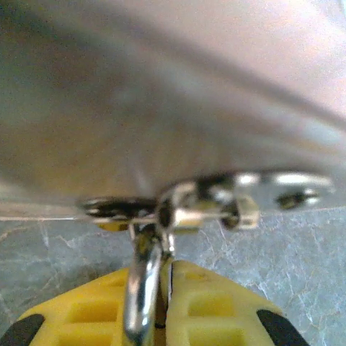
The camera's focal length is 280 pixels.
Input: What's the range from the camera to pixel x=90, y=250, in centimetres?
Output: 9.5 cm.
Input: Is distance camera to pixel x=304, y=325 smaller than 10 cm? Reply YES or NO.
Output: NO.
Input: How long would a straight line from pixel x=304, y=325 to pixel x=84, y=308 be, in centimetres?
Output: 14.5 cm.
